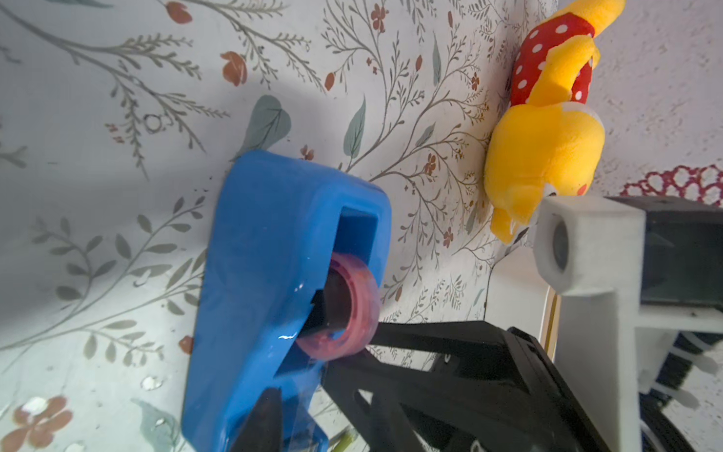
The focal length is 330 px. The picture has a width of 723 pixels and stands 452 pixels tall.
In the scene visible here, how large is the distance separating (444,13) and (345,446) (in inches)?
11.20

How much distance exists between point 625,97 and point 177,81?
1.754ft

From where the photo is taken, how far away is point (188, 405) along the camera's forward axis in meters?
0.128

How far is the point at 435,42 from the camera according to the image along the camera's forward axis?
23.0 cm

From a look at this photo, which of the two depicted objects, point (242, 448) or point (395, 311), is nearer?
point (242, 448)

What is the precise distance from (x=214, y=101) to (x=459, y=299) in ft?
0.968

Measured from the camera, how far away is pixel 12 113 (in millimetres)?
78

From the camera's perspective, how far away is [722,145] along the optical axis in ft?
1.340

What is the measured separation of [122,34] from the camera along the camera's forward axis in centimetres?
9.4

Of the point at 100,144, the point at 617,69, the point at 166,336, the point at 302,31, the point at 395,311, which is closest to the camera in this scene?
the point at 100,144

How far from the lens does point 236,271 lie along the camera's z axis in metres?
0.114

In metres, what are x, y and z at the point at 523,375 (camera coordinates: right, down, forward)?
(0.067, 0.059, 0.146)

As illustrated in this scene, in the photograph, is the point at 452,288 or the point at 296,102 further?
the point at 452,288

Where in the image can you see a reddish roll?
(338, 313)

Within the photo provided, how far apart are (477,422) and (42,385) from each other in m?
0.144

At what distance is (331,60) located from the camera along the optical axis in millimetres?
161

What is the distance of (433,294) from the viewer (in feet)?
0.962

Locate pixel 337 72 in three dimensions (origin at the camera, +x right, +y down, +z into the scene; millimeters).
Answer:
(-13, -74, 165)
